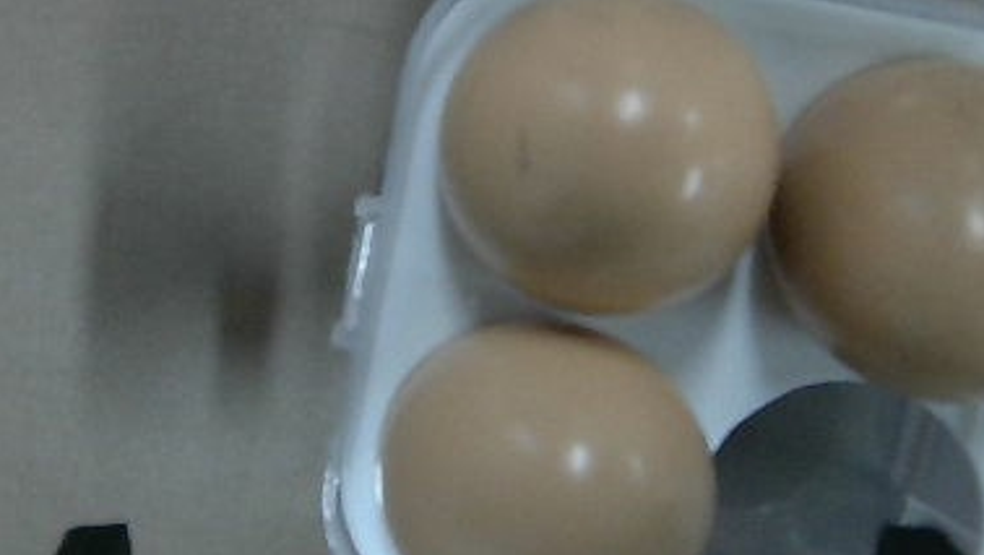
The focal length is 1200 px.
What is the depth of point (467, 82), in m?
0.153
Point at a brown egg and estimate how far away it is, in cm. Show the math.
Pixel: (545, 462)
Endpoints: (383, 485), (714, 485)
Size in the image = 714 - 383 = 331 px
Actual size ≈ 4.2 cm
Depth = focal length · actual size / size in the image = 1200 · 4.2 / 331 = 15.2 cm
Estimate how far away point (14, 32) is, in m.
0.202
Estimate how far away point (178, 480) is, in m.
0.208
